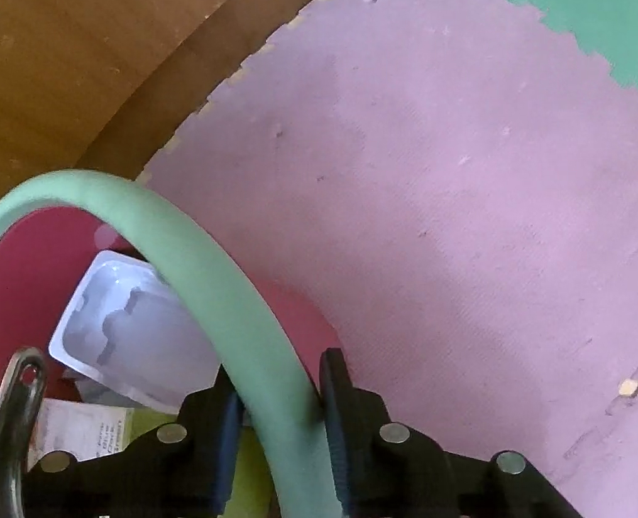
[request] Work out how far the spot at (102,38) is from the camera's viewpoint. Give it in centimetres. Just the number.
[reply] 23.1
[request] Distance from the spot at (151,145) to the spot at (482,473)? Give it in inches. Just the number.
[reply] 17.8
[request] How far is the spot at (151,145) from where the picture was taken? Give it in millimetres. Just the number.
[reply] 411
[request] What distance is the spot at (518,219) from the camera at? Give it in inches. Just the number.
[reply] 12.8
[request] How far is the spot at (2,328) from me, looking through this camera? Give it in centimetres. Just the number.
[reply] 17.9
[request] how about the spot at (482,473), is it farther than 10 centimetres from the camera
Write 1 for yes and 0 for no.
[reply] 0
